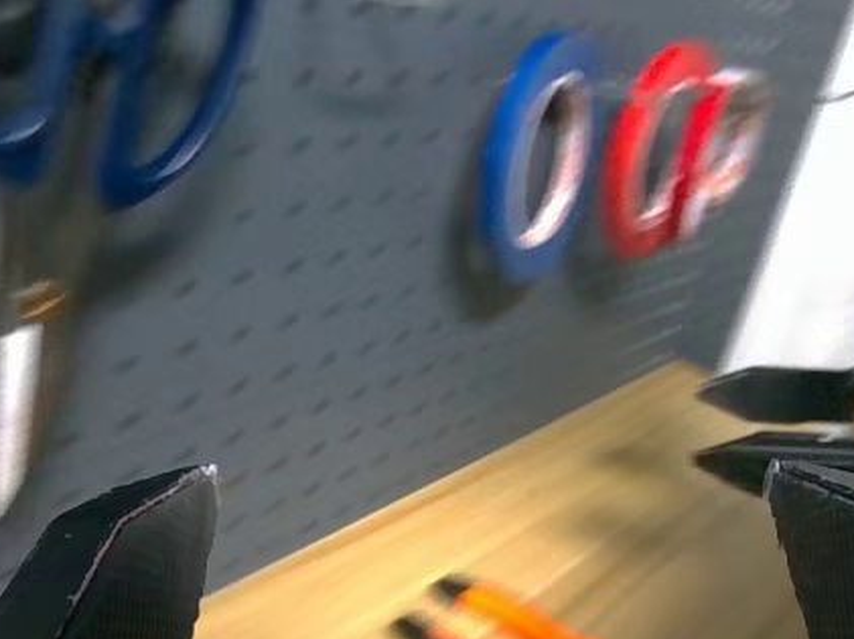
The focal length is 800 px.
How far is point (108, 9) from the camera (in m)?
0.200
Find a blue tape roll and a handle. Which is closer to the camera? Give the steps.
Blue tape roll: pixel (558, 63), depth ~ 35.9 cm
Handle: pixel (126, 181), depth ~ 22.1 cm
Depths: 22.1 < 35.9
Answer: handle
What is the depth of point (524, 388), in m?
0.513
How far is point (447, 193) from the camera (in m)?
0.366
